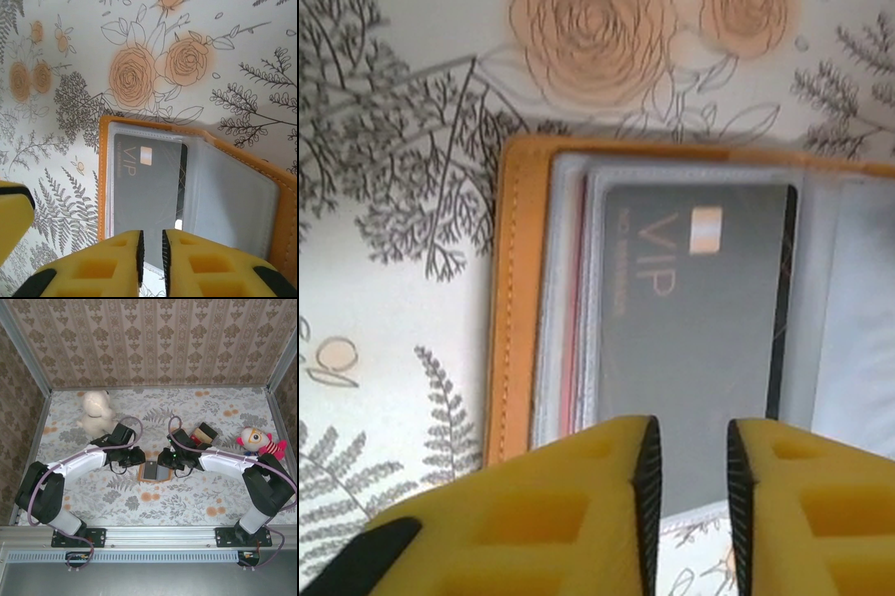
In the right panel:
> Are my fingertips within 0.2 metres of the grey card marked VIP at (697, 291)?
Yes
